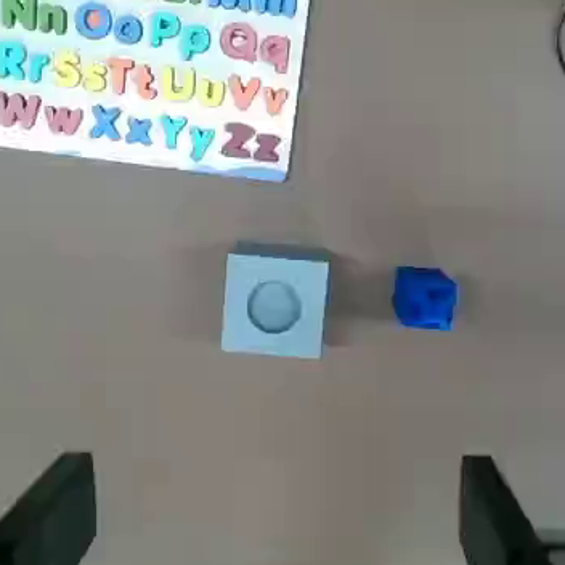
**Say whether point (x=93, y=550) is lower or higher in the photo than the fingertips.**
lower

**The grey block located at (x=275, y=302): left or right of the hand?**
left

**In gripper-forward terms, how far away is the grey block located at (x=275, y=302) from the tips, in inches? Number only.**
16.2

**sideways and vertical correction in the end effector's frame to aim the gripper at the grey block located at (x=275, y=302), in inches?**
left by 1.3 / down by 1.5

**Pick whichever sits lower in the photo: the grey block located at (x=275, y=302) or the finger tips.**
the finger tips

